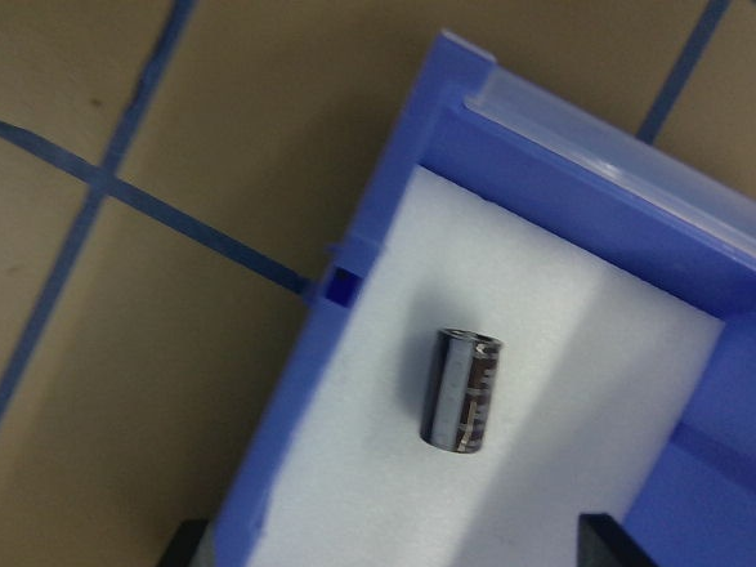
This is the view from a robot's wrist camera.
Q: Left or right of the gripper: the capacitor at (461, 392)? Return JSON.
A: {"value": "right"}
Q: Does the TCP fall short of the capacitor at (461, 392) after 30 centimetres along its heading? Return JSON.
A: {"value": false}
